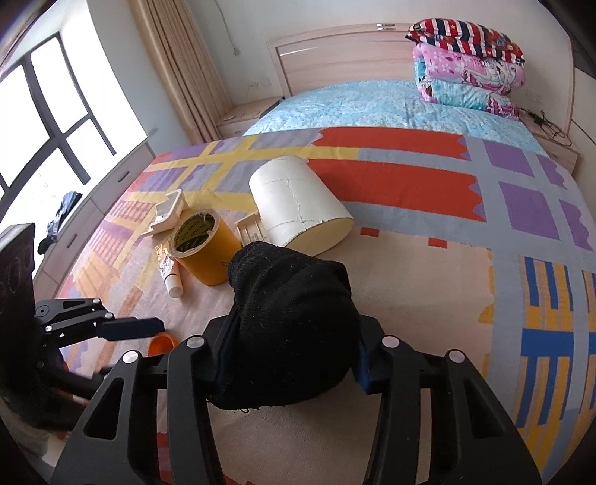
how about the spot at [202, 301], is it farther than 100 millimetres from the camera
[a] No
[b] Yes
=> [b] Yes
180 millimetres: is the spot at [395, 262] farther than that from the camera?
[a] Yes
[b] No
=> [b] No
Between the spot at [275, 77] and the spot at [272, 294], which is at greater depth?
[a] the spot at [272, 294]
[b] the spot at [275, 77]
=> [b] the spot at [275, 77]
Compare the spot at [362, 150] with the spot at [189, 120]: which one is closer to the camera?
[a] the spot at [189, 120]
[b] the spot at [362, 150]
=> [b] the spot at [362, 150]
what depth is the spot at [187, 203] at
[a] 262 millimetres
[b] 120 millimetres
=> [a] 262 millimetres
